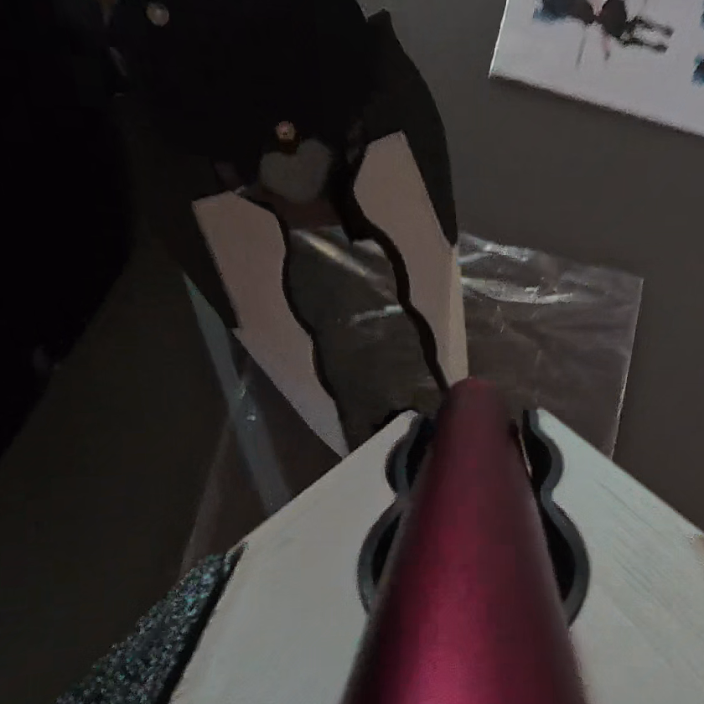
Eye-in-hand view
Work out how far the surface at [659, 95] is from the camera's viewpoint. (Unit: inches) About 15.0 in from the camera.
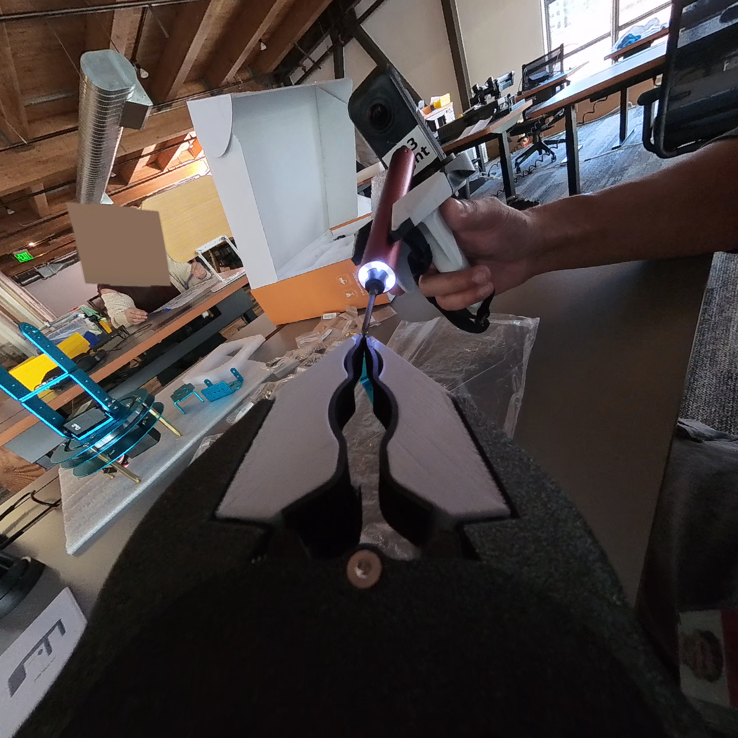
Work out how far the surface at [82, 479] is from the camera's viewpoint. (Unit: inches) About 17.8 in from the camera.
